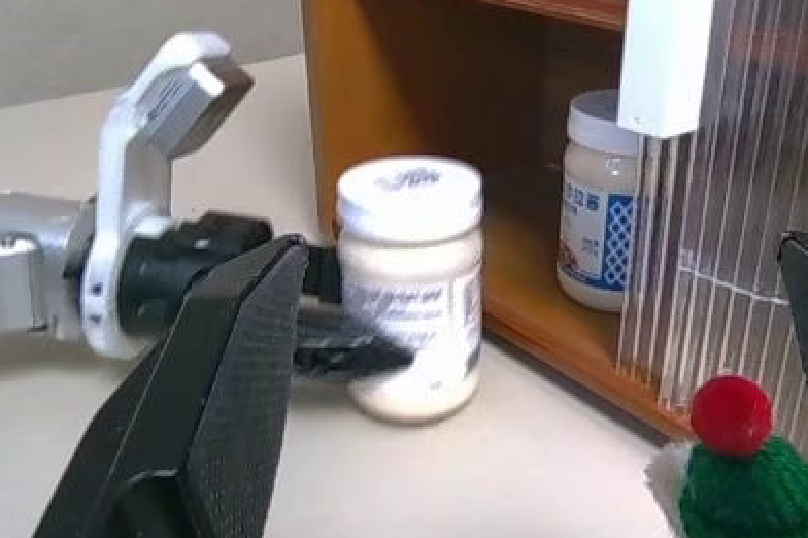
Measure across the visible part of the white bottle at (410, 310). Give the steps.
True size ≈ 10.4 cm
Endpoints: (410, 157), (410, 421)
Size in the image = 421 − 157 = 264 px
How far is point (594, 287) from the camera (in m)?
0.355
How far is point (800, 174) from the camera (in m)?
0.240
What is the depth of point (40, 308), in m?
0.316
